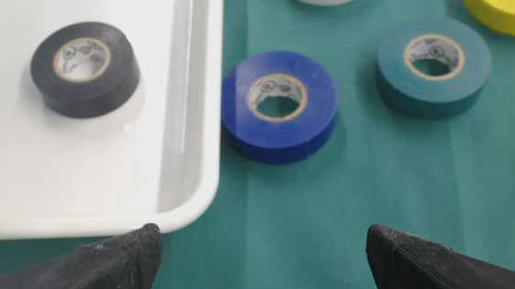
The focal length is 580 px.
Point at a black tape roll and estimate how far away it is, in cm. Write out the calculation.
Location: (84, 67)
Opposite edges: (41, 92), (131, 47)
Span in the image = √((131 − 41)² + (92 − 47)²) = 101 px
Physical span ≈ 6.4 cm
Distance from the camera = focal length × physical span ÷ span in the image = 580 × 6.4 ÷ 101 = 36.8 cm
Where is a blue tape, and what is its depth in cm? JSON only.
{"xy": [278, 140], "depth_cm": 34.5}
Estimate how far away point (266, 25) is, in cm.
41.2
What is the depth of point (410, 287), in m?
0.13
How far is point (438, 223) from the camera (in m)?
0.33
